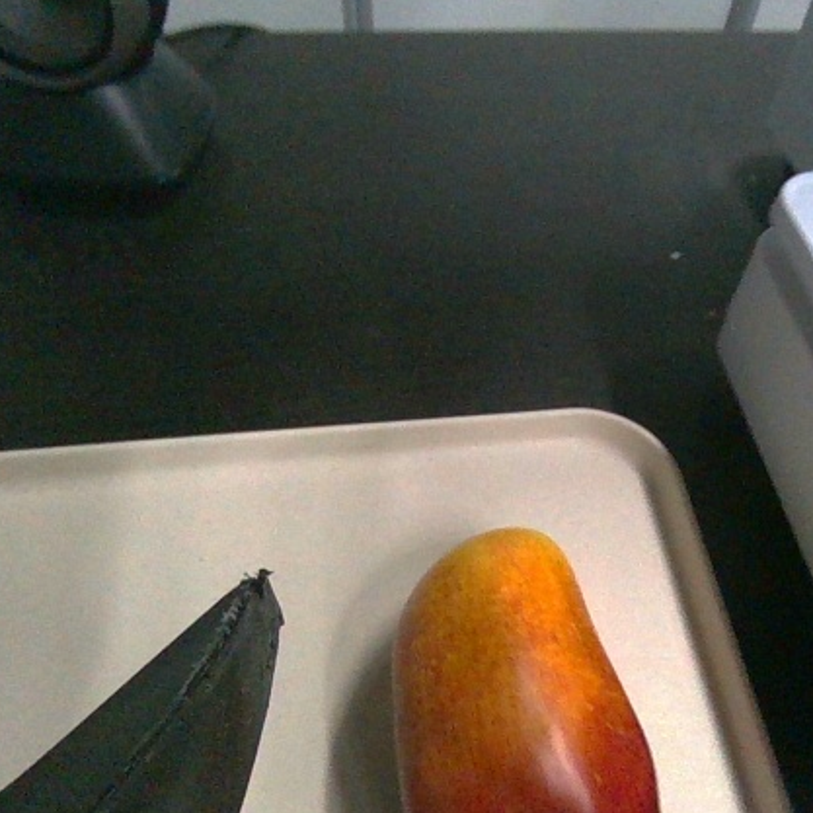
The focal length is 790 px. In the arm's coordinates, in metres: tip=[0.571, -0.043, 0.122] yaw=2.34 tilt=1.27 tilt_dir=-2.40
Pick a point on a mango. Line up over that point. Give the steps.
Mango: at (523, 718)
Spot straight below the gripper: (538, 807)
Gap right in the picture ≈ -0.002 m
Gap up in the picture ≈ 0.018 m
Picture right, in the arm's axes = (cos(yaw), sin(yaw)) = (cos(2.34), sin(2.34)) = (-0.696, 0.718)
Picture up, in the arm's axes = (-sin(yaw), cos(yaw)) = (-0.718, -0.696)
Move = gap right × picture right + gap up × picture up = -0.002 × (-0.696, 0.718) + 0.018 × (-0.718, -0.696) = (-0.012, -0.014) m
Goal = tip + move = (0.571, -0.043) + (-0.012, -0.014) = (0.559, -0.057) m
Distance to move = √((-0.012)² + (-0.014)²) = 0.018 m
Already lined up (within 0.02 m)? 0.018 < 0.02, so yes
